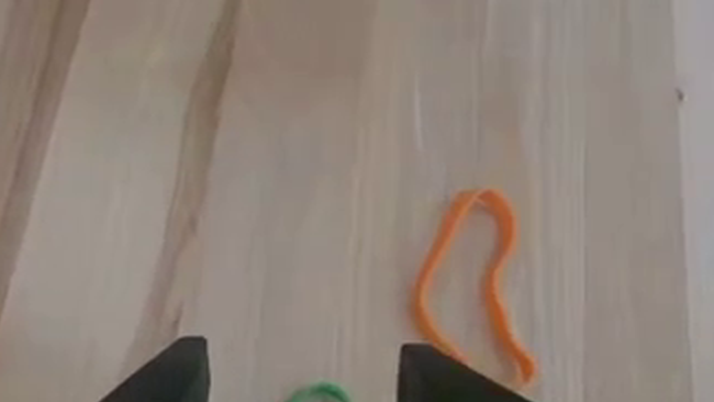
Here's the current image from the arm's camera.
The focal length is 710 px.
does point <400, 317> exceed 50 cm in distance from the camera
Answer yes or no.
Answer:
no
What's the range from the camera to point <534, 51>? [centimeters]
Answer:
I'd say 29.1 cm.
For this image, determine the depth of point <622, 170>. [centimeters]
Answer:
Its depth is about 29.0 cm.
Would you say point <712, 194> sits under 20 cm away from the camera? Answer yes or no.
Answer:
no
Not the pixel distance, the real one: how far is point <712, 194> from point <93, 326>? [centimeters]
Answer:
roughly 24.8 cm
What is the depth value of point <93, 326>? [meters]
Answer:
Depth: 0.182 m.
